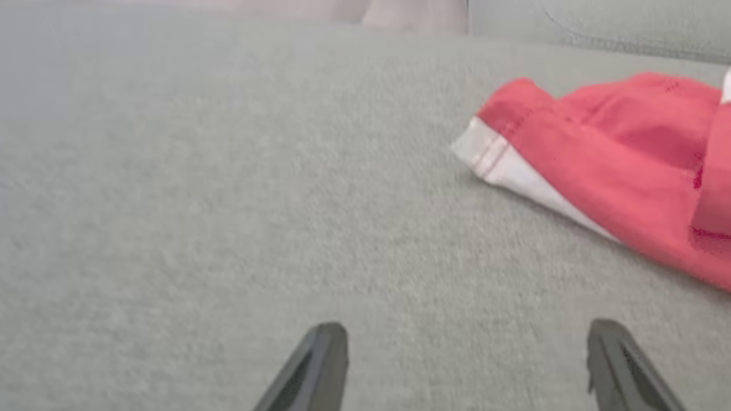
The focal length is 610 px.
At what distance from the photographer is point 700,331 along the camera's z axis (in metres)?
0.165

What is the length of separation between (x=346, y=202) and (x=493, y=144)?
59 mm

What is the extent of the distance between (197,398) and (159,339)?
0.076 ft

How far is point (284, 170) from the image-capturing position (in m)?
0.234

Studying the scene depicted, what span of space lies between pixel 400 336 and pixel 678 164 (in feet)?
0.444

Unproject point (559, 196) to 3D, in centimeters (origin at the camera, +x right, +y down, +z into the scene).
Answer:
(6.8, -0.4, 20.8)

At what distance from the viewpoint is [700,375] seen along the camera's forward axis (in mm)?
153

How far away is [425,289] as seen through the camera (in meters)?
0.181

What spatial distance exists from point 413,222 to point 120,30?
0.236 m

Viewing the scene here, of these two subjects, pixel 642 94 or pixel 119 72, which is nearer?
pixel 642 94

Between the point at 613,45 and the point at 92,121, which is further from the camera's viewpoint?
the point at 613,45

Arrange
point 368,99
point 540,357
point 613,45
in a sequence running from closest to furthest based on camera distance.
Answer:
point 540,357 → point 368,99 → point 613,45

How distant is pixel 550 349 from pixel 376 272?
5.8 cm

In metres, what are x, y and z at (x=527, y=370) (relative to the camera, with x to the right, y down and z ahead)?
(0.044, 0.045, 0.156)

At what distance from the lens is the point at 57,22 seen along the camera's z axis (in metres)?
0.378

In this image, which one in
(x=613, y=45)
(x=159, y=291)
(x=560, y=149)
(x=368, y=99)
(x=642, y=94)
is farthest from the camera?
(x=613, y=45)

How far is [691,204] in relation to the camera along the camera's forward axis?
193 millimetres

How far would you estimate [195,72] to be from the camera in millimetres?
311

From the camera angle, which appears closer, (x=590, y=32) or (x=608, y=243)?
(x=608, y=243)

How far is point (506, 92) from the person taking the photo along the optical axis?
0.741 ft

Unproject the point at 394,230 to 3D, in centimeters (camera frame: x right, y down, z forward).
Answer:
(1.0, 0.9, 20.3)

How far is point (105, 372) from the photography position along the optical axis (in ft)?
0.524

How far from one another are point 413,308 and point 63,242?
110mm
